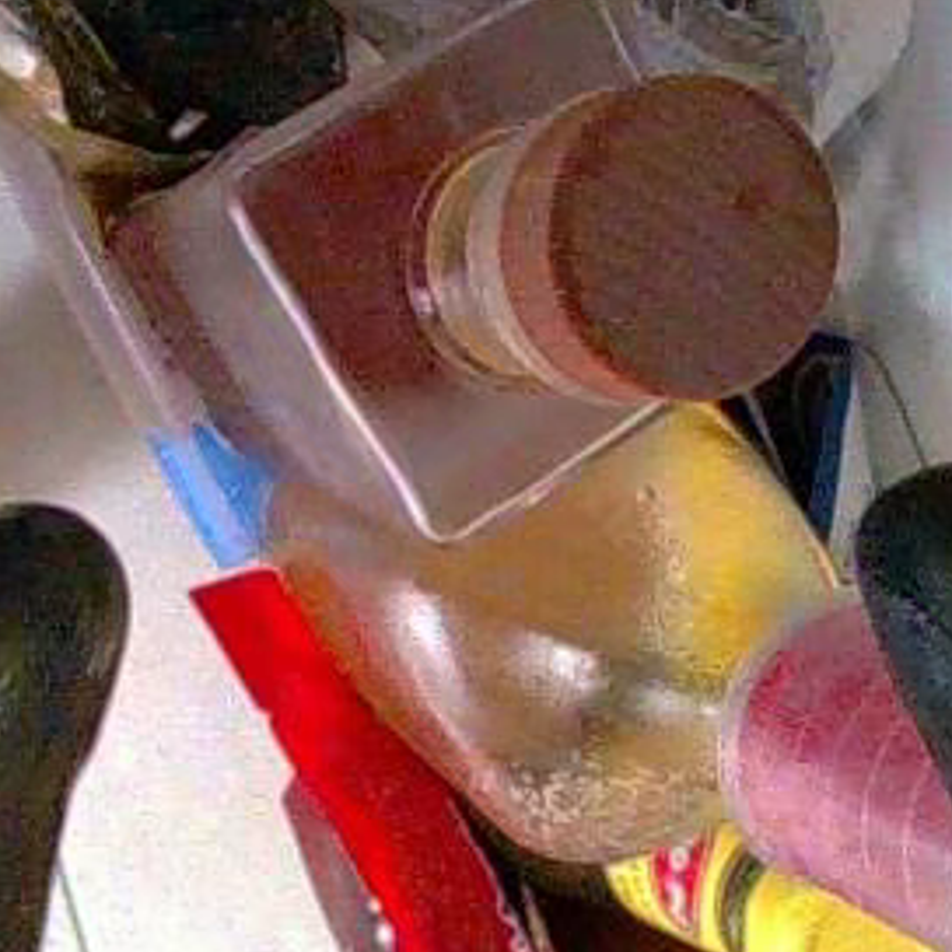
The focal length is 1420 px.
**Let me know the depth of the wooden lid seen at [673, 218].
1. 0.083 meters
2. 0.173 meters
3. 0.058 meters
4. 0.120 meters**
4

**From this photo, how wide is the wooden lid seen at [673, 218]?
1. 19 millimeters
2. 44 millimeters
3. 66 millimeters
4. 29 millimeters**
4

